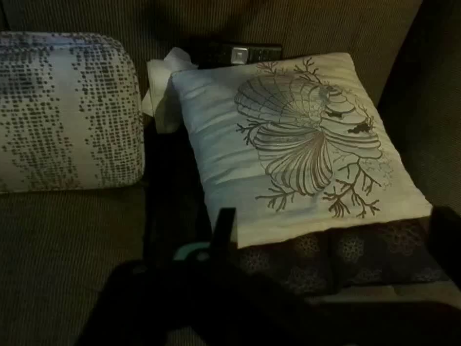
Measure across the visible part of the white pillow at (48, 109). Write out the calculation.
Real size ~ 28.0 cm
Edge pixels: (48, 32), (49, 190)
Size in pixels = sqrt((49 - 48)**2 + (190 - 32)**2) = 158 px
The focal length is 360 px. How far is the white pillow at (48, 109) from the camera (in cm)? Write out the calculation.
Distance from the camera = focal length * real size / size in pixels = 360 * 28.0 / 158 = 63.8 cm
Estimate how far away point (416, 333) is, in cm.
8.5
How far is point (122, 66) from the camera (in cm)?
60.4
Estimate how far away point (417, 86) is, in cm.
85.0
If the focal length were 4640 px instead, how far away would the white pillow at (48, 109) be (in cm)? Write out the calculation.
Distance from the camera = focal length * real size / size in pixels = 4640 * 28.0 / 158 = 822.3 cm
